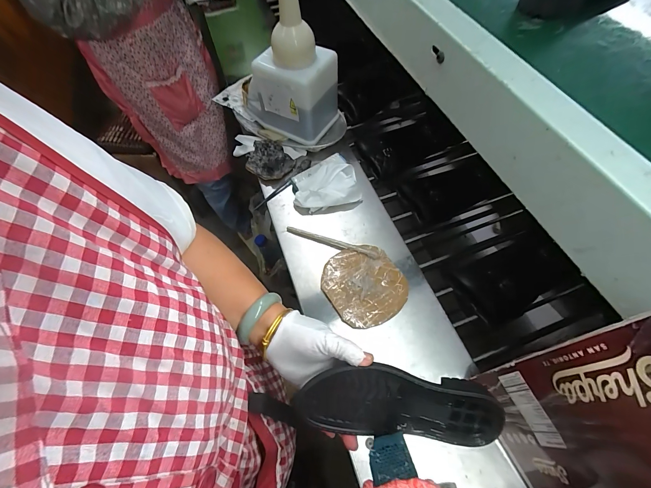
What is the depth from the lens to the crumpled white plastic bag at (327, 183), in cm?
64.4
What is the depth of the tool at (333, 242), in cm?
58.7
